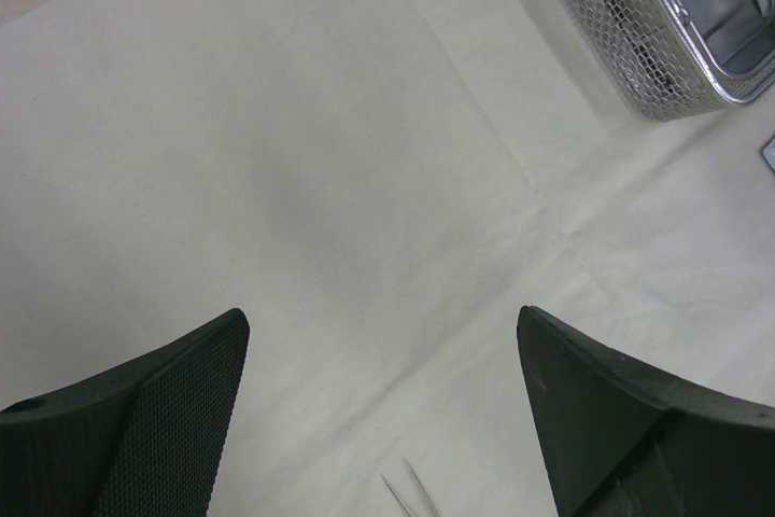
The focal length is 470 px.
### In which lateral direction, left or right, does the scissors seen at (423, 494) sit relative to the gripper?
Right.

### If the hand keeps moving straight where it points, how far until the fingertips are level with the cloth seen at (372, 171)? Write numbers in words.
Six inches.

